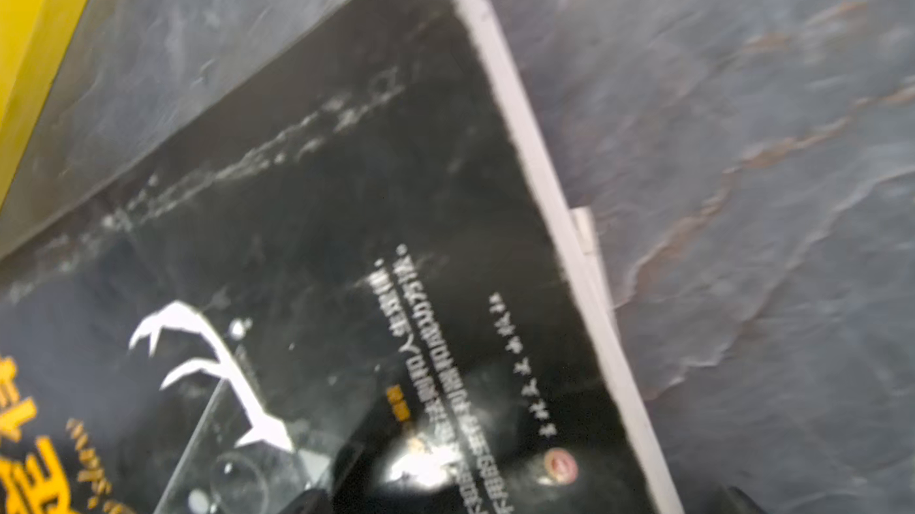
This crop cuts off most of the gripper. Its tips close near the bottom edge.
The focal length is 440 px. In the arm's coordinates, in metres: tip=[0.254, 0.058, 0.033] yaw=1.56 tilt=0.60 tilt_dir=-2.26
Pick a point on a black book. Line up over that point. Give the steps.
Black book: at (327, 272)
Going straight down, the gripper lands at: (514, 513)
Gap right in the image ≈ -0.037 m
Gap up in the image ≈ 0.049 m
Image right, in the arm's axes = (cos(yaw), sin(yaw)) = (cos(1.56), sin(1.56)) = (0.011, 1.000)
Image up, in the arm's axes = (-sin(yaw), cos(yaw)) = (-1.000, 0.011)
Move = gap right × image right + gap up × image up = -0.037 × (0.011, 1.000) + 0.049 × (-1.000, 0.011) = (-0.049, -0.036) m
Goal = tip + move = (0.254, 0.058) + (-0.049, -0.036) = (0.205, 0.022) m
Length of the move = √((-0.049)² + (-0.036)²) = 0.061 m
Lined up already (within 0.02 m)? 0.061 ≥ 0.02, so no
